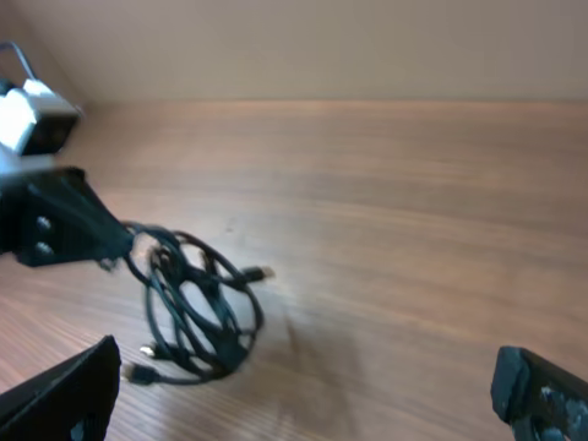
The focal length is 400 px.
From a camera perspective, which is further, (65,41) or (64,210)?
(65,41)

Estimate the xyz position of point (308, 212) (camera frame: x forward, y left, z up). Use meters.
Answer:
(0.556, -0.021, 0.011)

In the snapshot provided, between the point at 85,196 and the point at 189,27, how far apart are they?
20.43 inches

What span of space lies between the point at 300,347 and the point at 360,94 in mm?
449

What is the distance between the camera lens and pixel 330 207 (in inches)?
21.67

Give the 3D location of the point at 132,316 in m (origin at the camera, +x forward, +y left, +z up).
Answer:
(0.538, 0.214, -0.128)

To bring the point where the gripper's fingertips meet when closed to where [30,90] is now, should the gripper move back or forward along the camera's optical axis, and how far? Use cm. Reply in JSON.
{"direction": "forward", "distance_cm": 19.4}

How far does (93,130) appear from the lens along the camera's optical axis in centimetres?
92.4

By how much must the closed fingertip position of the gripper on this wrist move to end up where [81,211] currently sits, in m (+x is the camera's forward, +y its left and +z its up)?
(0.206, 0.162, 0.041)

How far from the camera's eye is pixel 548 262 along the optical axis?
0.405 m

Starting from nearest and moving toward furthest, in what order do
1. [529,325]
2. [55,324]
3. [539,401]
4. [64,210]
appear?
[539,401], [64,210], [529,325], [55,324]

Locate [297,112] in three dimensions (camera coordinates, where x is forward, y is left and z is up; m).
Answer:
(0.719, -0.007, 0.196)

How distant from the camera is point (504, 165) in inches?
19.73

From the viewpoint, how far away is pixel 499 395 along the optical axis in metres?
0.095

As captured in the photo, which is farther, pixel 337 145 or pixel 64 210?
pixel 337 145

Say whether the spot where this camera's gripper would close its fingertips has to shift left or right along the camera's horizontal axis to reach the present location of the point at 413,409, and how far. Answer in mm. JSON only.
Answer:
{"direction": "right", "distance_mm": 107}

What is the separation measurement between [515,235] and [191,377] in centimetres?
40.0

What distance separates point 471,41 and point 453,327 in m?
0.395

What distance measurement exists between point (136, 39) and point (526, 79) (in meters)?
0.703

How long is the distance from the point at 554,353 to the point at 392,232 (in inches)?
8.34

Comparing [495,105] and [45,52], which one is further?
[45,52]

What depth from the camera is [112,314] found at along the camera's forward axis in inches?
21.71

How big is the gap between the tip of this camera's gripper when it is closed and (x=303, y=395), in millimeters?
340

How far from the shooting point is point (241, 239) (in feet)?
1.848

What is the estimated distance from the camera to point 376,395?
0.380 m

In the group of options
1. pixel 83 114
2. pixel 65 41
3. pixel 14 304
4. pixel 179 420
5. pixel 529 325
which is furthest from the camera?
pixel 83 114

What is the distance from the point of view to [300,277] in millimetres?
493
